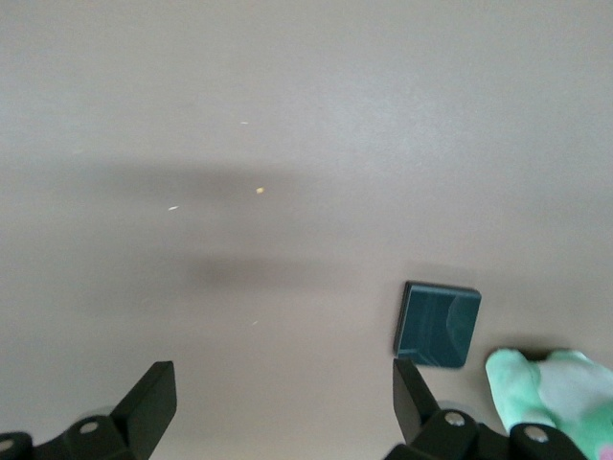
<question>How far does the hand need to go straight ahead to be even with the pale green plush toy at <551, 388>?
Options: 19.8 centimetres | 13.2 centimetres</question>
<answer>13.2 centimetres</answer>
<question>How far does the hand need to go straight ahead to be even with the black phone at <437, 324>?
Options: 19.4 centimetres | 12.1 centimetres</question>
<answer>19.4 centimetres</answer>
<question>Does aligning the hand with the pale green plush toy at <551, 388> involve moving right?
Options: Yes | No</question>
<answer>Yes</answer>
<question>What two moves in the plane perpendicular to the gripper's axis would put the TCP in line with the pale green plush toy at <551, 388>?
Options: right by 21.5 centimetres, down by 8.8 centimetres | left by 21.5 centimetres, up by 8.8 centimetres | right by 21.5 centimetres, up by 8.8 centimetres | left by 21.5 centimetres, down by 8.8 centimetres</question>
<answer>right by 21.5 centimetres, down by 8.8 centimetres</answer>
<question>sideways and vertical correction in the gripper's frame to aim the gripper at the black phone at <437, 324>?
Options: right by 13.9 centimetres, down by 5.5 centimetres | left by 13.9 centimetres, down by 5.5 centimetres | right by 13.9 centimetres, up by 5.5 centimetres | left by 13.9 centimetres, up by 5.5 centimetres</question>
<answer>right by 13.9 centimetres, down by 5.5 centimetres</answer>
